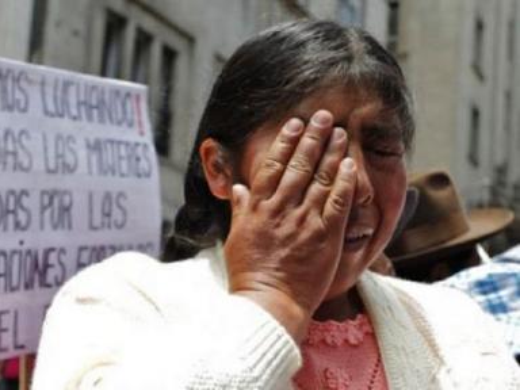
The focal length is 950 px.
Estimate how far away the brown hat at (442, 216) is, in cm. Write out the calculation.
Edges: (387, 249), (513, 216)
Actual span ≈ 40.0 cm
Span in pixels = sqrt((513 - 387)^2 + (249 - 216)^2) = 130 px
Depth = focal length * actual span / span in pixels = 950 * 40.0 / 130 = 292.3 cm
